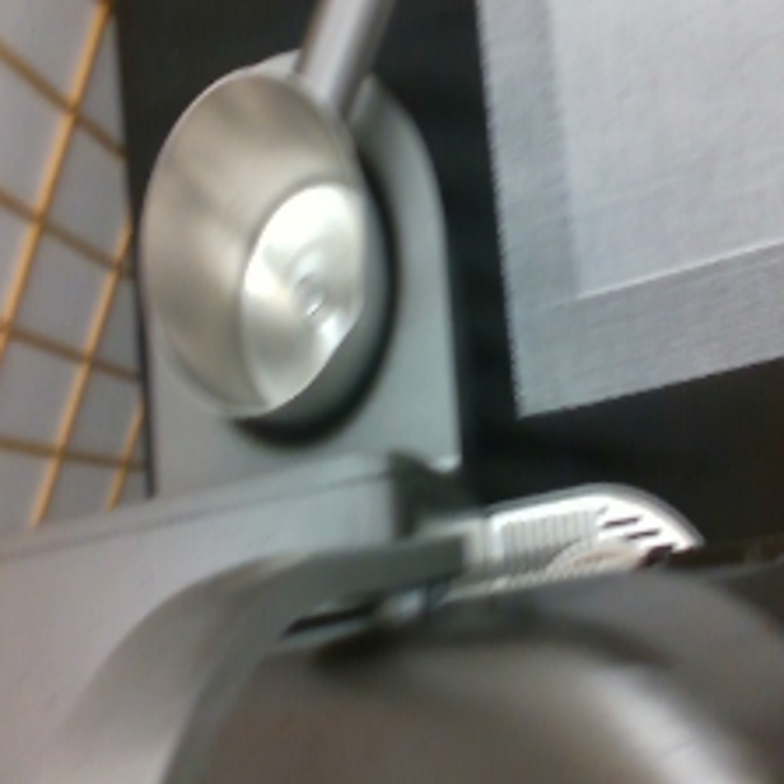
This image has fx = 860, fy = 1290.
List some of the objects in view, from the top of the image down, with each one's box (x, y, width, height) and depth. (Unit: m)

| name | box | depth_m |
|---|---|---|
| metal saucepan | [140, 0, 252, 424] | 0.423 |
| metal grater | [438, 486, 262, 112] | 0.467 |

